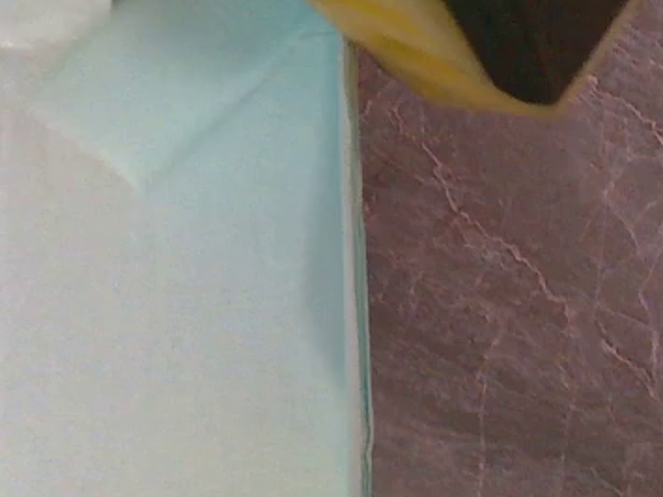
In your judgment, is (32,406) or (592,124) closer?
(32,406)

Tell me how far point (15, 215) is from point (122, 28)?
0.044 m

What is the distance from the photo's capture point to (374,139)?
16.1 centimetres

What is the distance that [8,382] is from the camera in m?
0.138

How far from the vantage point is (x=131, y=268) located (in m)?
0.145

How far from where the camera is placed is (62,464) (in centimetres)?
13.3

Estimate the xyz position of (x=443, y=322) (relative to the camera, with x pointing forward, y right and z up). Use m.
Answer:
(0.150, 0.023, -0.015)

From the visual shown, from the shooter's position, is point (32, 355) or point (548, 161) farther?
point (548, 161)

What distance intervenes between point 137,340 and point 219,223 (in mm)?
28

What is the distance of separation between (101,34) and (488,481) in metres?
0.121

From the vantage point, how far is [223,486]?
13.3cm

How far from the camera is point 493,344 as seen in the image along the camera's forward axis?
150mm

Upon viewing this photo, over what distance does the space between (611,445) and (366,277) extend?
62 mm

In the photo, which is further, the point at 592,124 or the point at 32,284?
the point at 592,124

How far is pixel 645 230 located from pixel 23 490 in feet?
0.459

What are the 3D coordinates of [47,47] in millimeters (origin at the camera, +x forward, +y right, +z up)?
(157, -59, 42)

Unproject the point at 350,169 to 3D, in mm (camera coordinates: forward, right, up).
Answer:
(158, 4, 17)

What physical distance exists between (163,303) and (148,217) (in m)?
0.018

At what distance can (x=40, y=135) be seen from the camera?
0.151 m

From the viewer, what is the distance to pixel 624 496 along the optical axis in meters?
0.144

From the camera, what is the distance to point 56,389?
13.7 centimetres
